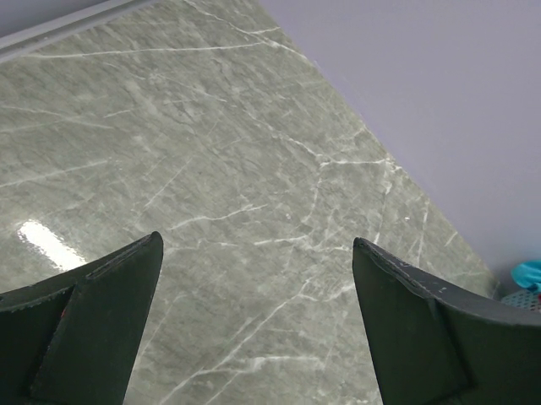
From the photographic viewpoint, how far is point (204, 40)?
46.2cm

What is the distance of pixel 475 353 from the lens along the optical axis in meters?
0.060

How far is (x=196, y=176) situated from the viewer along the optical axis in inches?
15.16

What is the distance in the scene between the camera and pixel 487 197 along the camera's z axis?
0.578m

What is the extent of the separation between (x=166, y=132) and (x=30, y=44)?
0.157 metres

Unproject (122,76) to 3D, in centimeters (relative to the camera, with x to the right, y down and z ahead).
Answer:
(-16.9, -14.8, 37.7)

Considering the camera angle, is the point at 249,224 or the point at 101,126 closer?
the point at 101,126

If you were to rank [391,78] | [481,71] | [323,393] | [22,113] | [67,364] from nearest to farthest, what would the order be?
[67,364]
[22,113]
[323,393]
[481,71]
[391,78]

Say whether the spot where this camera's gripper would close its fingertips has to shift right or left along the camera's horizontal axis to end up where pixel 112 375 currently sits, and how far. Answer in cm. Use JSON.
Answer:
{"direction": "left", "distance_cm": 4.4}

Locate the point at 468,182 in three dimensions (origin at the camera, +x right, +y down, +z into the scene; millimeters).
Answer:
(351, -39, 577)

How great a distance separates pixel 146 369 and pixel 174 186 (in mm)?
184

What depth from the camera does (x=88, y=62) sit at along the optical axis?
1.184 ft

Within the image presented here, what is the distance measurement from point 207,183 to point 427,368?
337 millimetres

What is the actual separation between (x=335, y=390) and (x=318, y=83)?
0.465 meters

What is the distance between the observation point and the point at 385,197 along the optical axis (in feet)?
1.848

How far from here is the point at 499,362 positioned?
5.5cm

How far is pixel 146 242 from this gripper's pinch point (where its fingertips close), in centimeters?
4.7

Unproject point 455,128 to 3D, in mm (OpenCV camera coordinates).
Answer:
(300, -123, 529)

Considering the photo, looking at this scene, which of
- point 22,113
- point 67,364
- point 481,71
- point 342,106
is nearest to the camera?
point 67,364

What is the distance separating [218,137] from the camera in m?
0.420

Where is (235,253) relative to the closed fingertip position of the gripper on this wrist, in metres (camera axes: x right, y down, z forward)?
(-0.033, 0.038, 0.231)

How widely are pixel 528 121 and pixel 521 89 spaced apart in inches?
2.01

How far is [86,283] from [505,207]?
0.669 metres

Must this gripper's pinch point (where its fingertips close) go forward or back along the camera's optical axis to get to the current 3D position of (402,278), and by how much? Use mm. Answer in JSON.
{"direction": "back", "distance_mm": 54}

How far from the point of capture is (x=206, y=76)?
0.442 m

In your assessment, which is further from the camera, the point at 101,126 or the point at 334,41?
the point at 334,41
